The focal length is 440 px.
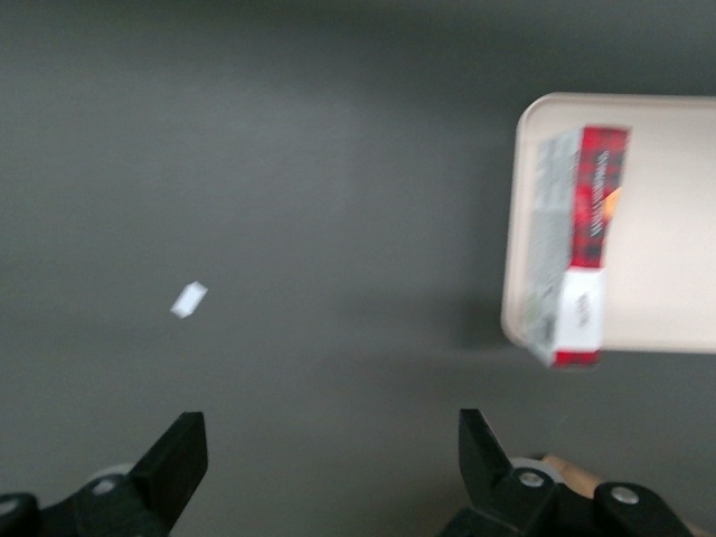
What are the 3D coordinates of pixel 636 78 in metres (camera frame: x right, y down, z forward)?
(0.281, -0.200, 0.441)

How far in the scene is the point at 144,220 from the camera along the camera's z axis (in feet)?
1.544

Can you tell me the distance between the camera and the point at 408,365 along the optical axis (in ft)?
1.620

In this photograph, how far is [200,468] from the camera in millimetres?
145

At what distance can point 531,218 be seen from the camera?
0.464 m

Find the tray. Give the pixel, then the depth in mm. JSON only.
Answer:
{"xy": [659, 224], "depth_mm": 465}

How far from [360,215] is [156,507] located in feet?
1.243

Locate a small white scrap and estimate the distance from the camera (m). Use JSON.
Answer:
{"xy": [188, 299], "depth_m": 0.484}

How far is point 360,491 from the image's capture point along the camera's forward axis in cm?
52.0

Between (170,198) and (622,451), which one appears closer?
(170,198)

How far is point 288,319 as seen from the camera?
0.486 metres

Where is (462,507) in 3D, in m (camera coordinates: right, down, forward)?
(0.123, 0.282, 0.522)

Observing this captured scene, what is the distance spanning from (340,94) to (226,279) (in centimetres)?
23.2

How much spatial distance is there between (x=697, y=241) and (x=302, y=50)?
0.466m

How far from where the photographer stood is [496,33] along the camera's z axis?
0.436 m

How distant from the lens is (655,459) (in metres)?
0.509

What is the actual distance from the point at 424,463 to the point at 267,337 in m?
0.238

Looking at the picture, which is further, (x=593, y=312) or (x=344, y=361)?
(x=344, y=361)

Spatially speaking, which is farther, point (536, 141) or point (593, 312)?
point (536, 141)
